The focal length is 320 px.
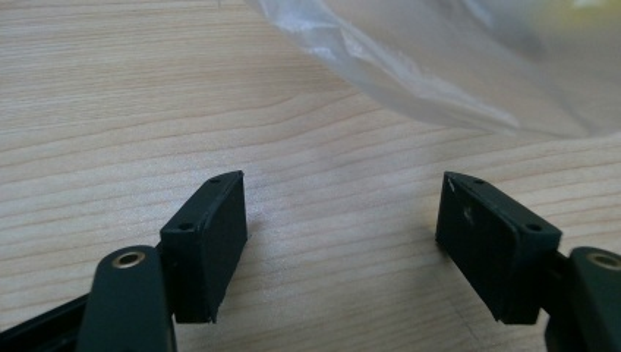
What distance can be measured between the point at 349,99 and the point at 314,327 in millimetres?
91

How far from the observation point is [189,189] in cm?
11.5

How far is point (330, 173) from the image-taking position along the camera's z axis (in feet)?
0.39

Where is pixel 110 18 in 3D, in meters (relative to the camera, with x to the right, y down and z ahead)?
(-0.105, -0.083, 0.165)

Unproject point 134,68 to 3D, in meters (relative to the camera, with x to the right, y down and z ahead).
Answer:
(-0.082, -0.050, 0.147)

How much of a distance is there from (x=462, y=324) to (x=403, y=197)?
0.143 ft

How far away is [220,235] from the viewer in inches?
2.90

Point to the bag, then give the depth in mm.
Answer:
[453,59], 141 mm

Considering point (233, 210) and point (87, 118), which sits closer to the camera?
point (233, 210)

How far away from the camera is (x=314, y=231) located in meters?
0.11

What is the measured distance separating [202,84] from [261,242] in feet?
0.26

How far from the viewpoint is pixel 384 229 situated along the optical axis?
0.355 ft

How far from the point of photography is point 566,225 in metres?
0.11

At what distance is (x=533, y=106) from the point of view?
136 mm

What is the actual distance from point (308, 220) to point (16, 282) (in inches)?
3.69

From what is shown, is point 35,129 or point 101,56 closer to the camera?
point 35,129

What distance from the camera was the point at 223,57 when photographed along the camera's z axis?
5.93 inches

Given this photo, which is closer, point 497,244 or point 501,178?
point 497,244
